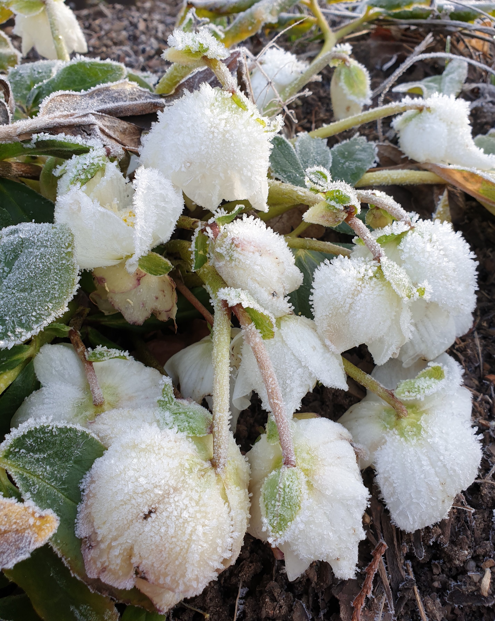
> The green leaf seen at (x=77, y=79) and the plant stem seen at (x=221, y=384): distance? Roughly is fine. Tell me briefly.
Estimated: 17 centimetres.
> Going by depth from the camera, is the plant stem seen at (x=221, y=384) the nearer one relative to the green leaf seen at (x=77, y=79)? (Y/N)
Y
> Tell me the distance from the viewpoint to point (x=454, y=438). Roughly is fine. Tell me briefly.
About 24 centimetres.
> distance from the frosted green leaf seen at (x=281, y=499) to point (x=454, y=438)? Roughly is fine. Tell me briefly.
7 centimetres
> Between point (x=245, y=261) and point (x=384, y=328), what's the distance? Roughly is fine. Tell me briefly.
Estimated: 5 centimetres.
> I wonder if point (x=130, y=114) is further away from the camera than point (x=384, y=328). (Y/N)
Y
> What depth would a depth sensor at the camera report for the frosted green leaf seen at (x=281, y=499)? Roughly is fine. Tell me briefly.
Roughly 22 centimetres.
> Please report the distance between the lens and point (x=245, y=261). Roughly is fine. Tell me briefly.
Somewhere near 23 centimetres.
